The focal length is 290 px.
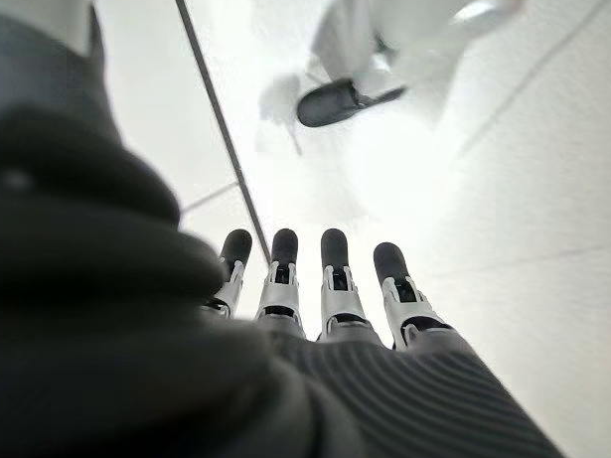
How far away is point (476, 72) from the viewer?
504 millimetres

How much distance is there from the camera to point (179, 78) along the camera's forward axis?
0.461 meters

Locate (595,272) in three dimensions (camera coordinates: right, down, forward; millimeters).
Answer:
(536, 82, 582)

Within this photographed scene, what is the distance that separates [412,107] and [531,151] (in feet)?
0.690

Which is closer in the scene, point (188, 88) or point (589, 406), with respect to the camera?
point (188, 88)

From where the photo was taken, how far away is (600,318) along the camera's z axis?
24.00 inches

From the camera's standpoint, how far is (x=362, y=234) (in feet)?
2.001

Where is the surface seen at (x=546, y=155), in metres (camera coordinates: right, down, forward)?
(0.404, -0.123, 0.530)

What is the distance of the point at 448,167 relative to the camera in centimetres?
55.4

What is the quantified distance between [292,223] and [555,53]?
0.506 metres

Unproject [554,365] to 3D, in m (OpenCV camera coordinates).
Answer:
(0.518, 0.284, 0.646)

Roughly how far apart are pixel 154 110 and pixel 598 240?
2.560 ft

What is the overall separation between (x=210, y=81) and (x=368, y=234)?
1.387ft

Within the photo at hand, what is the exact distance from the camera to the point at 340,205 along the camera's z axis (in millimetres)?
596

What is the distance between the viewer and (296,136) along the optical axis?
56.1cm

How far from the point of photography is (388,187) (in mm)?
576

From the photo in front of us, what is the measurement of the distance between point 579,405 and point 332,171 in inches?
28.84

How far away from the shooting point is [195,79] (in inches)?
19.55

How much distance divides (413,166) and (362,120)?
12.6cm
